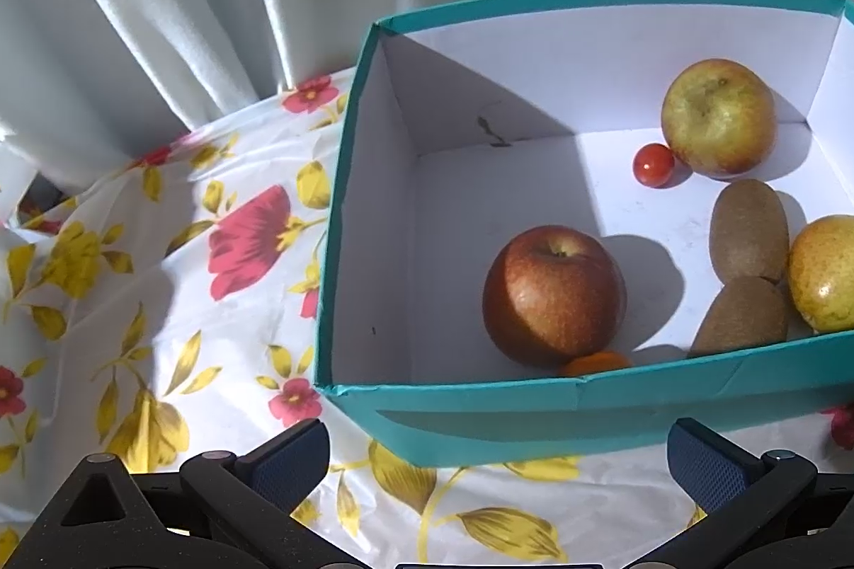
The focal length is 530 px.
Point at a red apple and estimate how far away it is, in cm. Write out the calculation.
Location: (551, 289)
Endpoints: (483, 319), (619, 270)
Size in pixels = √((619 − 483)² + (319 − 270)²) = 145 px
Actual size ≈ 6.4 cm
Distance = focal length × actual size ÷ size in pixels = 530 × 6.4 ÷ 145 = 23.4 cm
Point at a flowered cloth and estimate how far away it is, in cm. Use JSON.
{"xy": [142, 320], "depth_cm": 30.6}
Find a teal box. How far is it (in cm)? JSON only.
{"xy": [496, 116], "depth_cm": 31.8}
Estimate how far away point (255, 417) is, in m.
0.262
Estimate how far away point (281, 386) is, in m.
0.270
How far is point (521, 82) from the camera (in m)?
0.296
